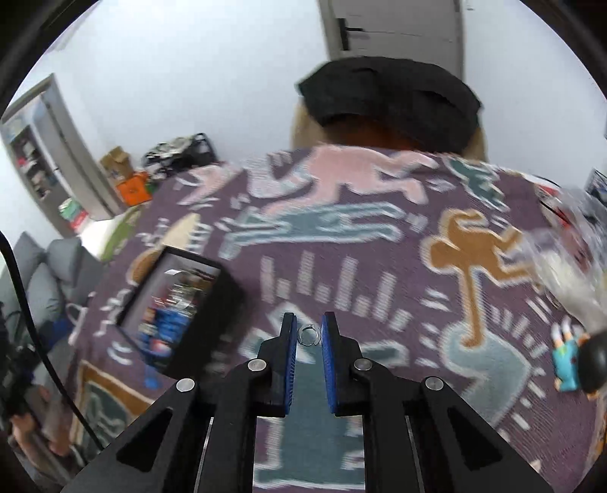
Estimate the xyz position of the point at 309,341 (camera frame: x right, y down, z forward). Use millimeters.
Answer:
(2, 75, 209)

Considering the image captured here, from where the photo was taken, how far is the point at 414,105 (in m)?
0.429

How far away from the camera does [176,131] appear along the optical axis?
4.997ft

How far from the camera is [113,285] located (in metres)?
0.297

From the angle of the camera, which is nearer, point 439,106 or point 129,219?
point 439,106

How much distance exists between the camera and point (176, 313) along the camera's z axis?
217 millimetres

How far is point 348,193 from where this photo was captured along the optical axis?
0.328 meters

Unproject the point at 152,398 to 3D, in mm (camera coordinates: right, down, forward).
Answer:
(-174, 154, 186)

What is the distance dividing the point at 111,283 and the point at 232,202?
26.5 cm

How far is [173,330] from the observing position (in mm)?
193

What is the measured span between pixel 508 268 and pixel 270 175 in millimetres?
391

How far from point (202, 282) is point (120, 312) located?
10.8cm

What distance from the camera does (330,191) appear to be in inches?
13.23

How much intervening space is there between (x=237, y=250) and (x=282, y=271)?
7.4 centimetres

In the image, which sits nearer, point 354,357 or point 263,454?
point 354,357

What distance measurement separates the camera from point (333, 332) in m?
0.102

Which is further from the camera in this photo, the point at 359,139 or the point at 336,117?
the point at 359,139

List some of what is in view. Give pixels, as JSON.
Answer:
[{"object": "small doll", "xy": [573, 364]}, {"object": "small silver ring", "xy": [308, 336]}, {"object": "clear plastic bag", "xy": [569, 266]}]
